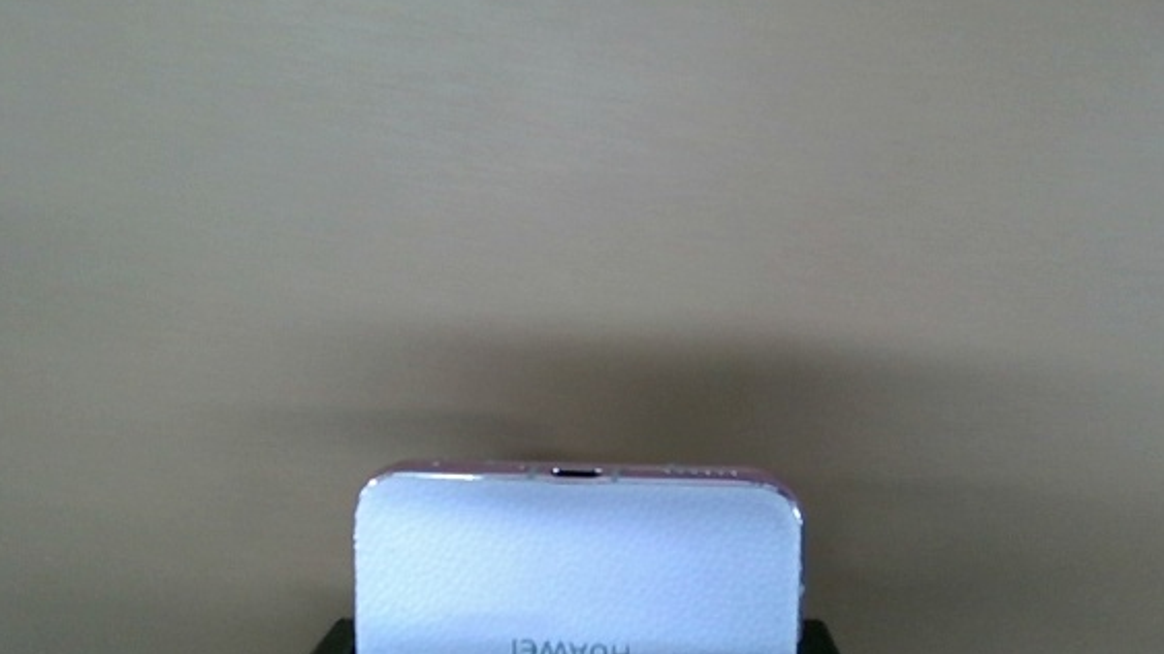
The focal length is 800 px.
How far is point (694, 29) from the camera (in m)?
0.181
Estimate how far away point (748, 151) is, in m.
0.185
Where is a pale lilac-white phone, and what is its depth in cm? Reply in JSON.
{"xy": [578, 630], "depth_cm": 12.4}
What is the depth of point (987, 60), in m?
0.183
